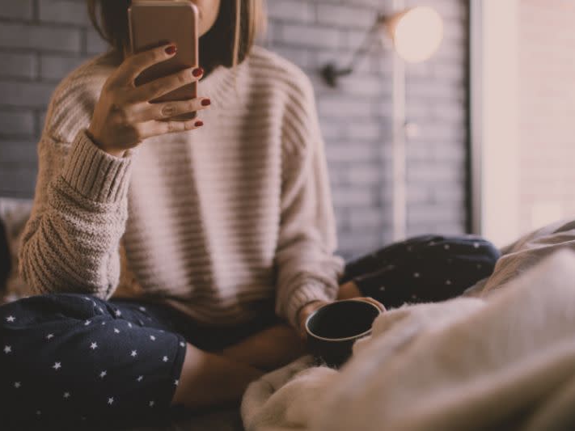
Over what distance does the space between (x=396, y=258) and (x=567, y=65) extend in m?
2.15

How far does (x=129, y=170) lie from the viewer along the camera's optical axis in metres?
0.74

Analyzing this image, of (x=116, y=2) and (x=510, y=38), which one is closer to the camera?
(x=116, y=2)

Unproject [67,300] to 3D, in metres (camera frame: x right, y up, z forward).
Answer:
(-0.30, -0.12, 0.72)

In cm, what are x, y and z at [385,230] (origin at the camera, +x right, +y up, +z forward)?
(42, -7, 222)

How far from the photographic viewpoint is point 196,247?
101 cm

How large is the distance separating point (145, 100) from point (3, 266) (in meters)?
1.25

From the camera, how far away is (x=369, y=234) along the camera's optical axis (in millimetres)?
2199

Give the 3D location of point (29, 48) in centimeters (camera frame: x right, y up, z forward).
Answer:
(-83, 54, 166)

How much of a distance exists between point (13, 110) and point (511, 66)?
2059 mm

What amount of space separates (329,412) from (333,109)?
1.85m

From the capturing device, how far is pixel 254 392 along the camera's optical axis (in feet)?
2.32

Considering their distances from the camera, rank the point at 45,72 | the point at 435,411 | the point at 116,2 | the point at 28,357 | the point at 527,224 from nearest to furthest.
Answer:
the point at 435,411 → the point at 28,357 → the point at 116,2 → the point at 45,72 → the point at 527,224

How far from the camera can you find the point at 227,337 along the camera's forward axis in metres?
1.03

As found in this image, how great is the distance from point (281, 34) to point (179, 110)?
137 cm

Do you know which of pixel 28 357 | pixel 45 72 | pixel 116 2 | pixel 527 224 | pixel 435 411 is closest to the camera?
pixel 435 411

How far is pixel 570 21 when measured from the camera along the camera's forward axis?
255 centimetres

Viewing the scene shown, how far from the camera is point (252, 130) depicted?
107cm

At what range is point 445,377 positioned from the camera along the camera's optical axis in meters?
0.33

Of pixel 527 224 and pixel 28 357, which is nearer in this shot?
pixel 28 357

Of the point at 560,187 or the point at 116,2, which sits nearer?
the point at 116,2

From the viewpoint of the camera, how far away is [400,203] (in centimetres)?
221

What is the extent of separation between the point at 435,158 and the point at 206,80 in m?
1.53
